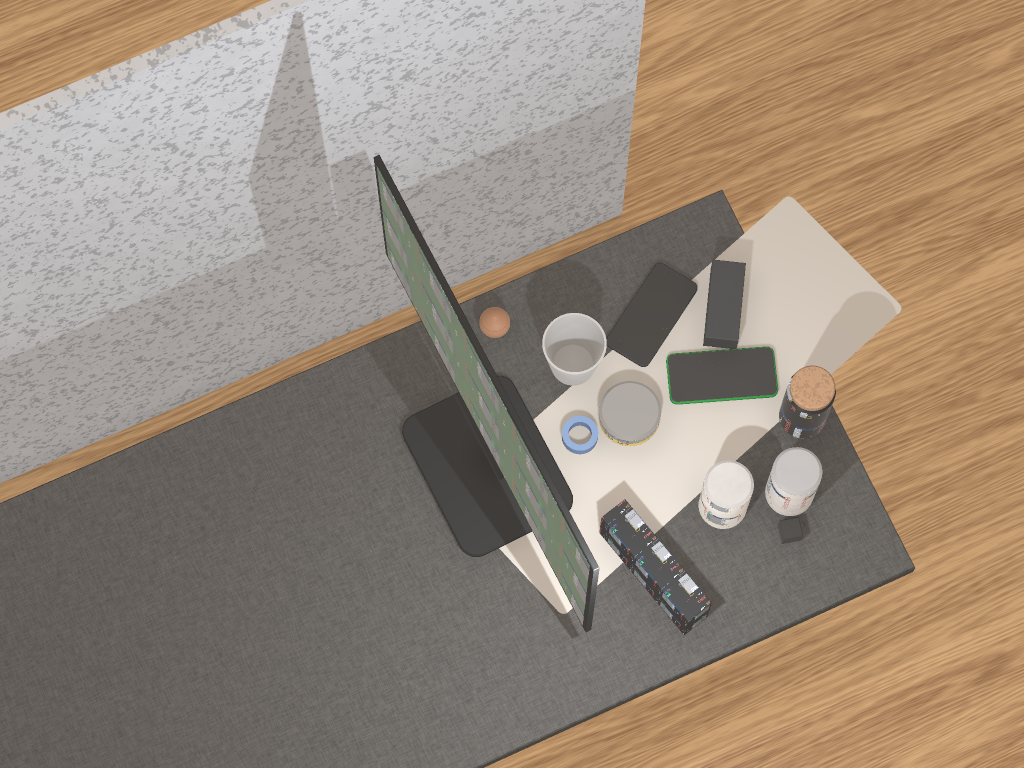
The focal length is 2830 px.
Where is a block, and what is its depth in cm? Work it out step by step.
Location: (724, 304)
Edge pixels: (720, 347), (728, 261)
Apparent size = √((728 − 720)² + (347 − 261)²) = 86 px
True size ≈ 12.2 cm
Distance from the camera = focal length × true size / apparent size = 2830 × 12.2 / 86 = 401.5 cm
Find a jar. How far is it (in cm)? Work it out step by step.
Location: (807, 402)
Edge pixels: (785, 394), (830, 409)
Apparent size = √((830 − 785)² + (409 − 394)²) = 47 px
True size ≈ 6.2 cm
Distance from the camera = focal length × true size / apparent size = 2830 × 6.2 / 47 = 373.3 cm
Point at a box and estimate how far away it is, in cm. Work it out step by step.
Location: (654, 567)
Edge pixels: (608, 512), (700, 622)
Apparent size = √((700 − 608)² + (622 − 512)²) = 143 px
True size ≈ 18.9 cm
Distance from the camera = focal length × true size / apparent size = 2830 × 18.9 / 143 = 374.0 cm
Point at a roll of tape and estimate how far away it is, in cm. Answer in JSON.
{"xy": [573, 445], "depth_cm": 385.7}
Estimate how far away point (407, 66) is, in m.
3.84
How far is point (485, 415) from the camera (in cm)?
359.2
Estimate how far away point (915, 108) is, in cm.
489.5
